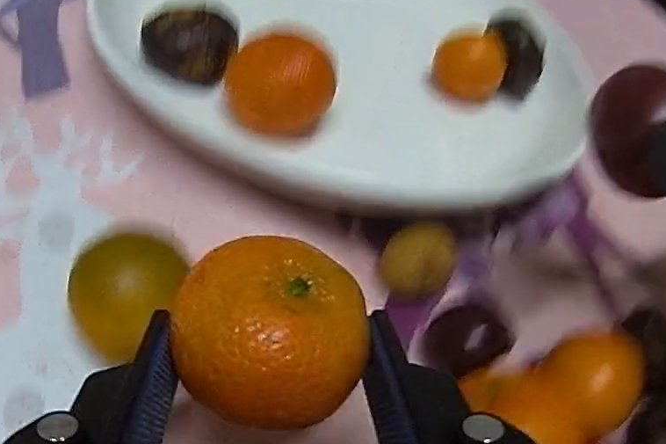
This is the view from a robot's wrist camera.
Input: How wide is the orange near (268,338) from the gripper's point of view?
(1) 4.0 cm (2) 7.2 cm
Output: (1)
Input: Between the dark purple round fruit near (634,99) and the yellow-green fruit near (126,279), how far is it?
(1) 10.2 cm (2) 14.3 cm
Output: (2)
Input: Guess how far the orange near (268,338) is from the lens.
(1) 9.8 cm (2) 16.5 cm (3) 27.7 cm
Output: (1)
